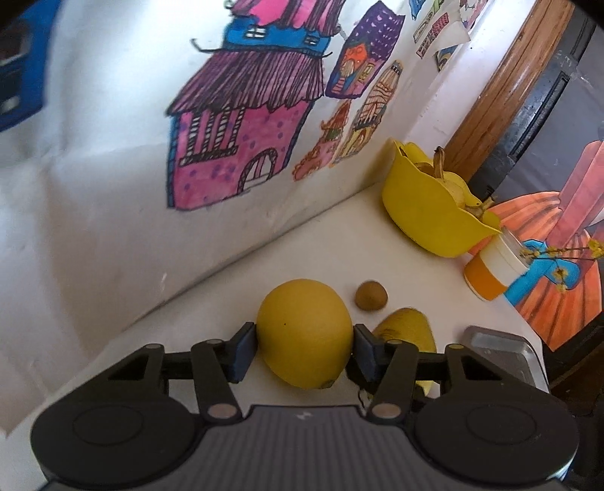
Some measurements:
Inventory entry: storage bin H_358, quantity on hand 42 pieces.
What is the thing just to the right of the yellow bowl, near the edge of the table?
An orange-and-white cup
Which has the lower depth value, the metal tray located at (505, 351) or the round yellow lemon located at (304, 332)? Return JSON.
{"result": "round yellow lemon"}
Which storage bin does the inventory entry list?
H_358
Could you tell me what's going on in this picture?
A black gripper is around a round yellow fruit-like object on a white surface, with a yellow bowl and other items nearby and colourful drawings of houses on the wall.
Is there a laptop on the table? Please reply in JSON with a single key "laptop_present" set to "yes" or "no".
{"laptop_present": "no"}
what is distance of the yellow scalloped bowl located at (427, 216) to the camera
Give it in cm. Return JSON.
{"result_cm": 32}
